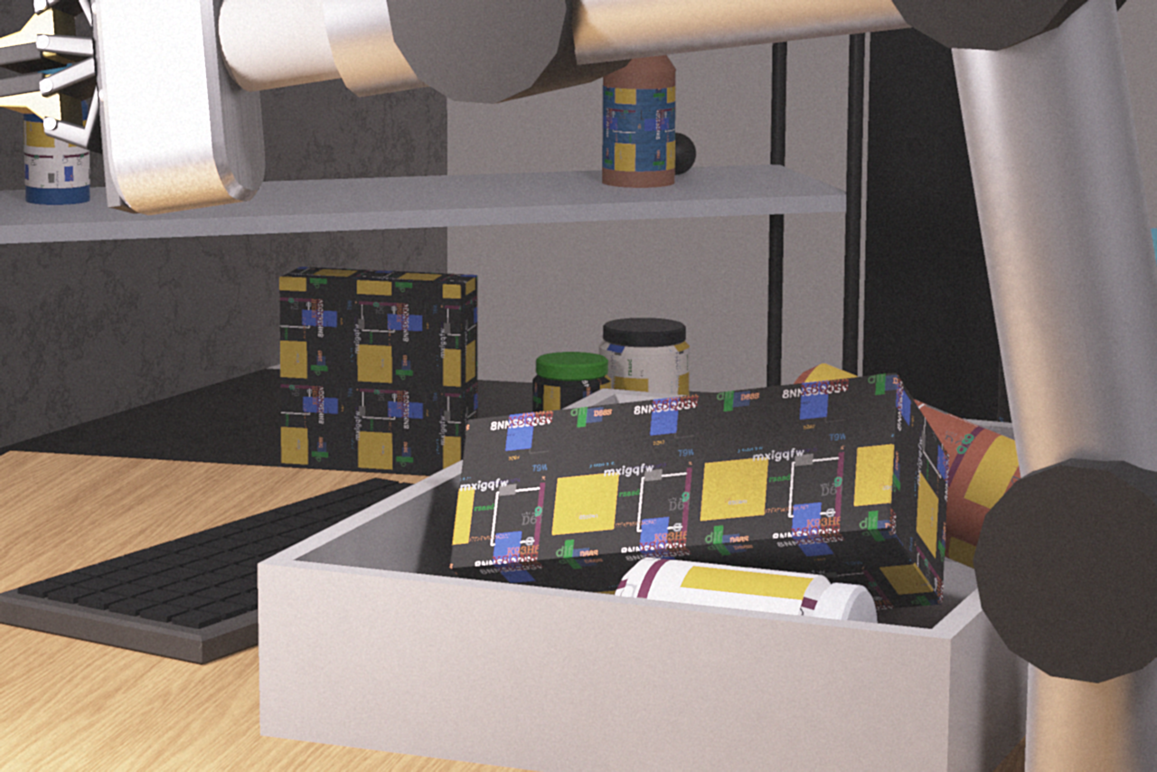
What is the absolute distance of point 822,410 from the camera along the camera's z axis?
148.9cm

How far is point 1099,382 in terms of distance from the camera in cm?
113.5

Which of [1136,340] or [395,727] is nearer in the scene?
[1136,340]

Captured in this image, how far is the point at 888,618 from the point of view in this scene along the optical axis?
64.07 inches

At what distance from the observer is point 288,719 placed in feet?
4.74

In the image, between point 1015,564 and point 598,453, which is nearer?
point 1015,564

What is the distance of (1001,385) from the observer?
5.814 feet

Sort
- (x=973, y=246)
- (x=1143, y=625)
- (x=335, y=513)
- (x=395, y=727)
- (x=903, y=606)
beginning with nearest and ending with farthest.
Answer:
(x=1143, y=625)
(x=395, y=727)
(x=903, y=606)
(x=335, y=513)
(x=973, y=246)

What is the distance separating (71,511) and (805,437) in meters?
0.52

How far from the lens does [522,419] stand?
1.55 m

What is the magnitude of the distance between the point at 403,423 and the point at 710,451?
1.57 metres

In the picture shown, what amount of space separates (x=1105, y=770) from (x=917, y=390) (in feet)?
10.65

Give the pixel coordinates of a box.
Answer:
(711,489)

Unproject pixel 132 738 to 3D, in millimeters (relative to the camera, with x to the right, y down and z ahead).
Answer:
(-188, 149, 1446)

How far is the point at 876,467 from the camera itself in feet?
4.81

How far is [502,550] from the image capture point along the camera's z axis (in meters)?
1.52

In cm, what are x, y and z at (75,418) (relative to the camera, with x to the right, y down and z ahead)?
(-87.8, 5.6, 597.5)

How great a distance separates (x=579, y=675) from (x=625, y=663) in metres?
0.02
